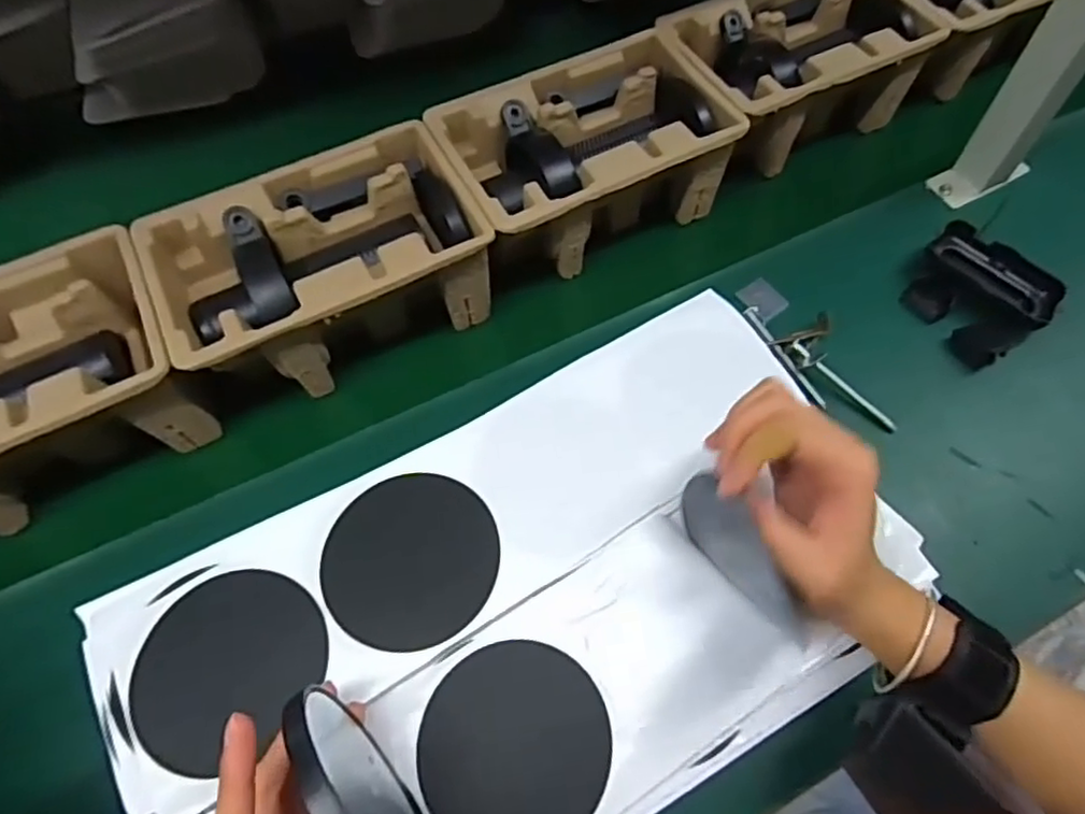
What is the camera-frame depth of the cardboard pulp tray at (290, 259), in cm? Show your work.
Opposite edges: (160, 334), (484, 215)
Physical size across the view ≈ 26.5 cm
Apparent size = sqrt((484 - 160)^2 + (334 - 215)^2) = 345 px
Focal length ≈ 680 px
Depth = focal length * physical size / apparent size = 680 * 26.5 / 345 = 52.2 cm
